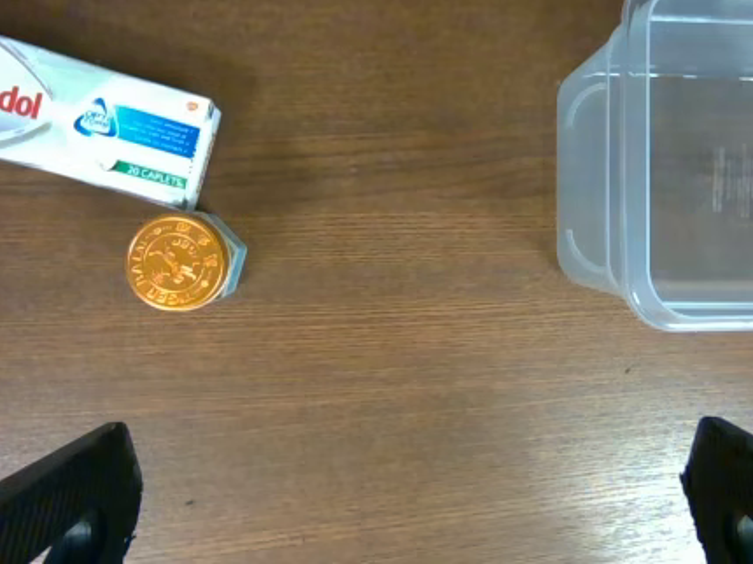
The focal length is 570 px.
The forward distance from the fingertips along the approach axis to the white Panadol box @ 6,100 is 17 cm.
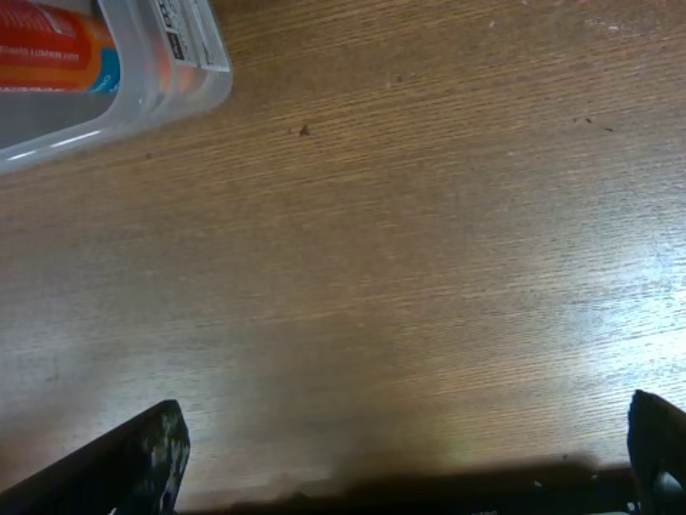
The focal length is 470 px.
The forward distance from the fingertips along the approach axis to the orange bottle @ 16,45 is 7 cm.
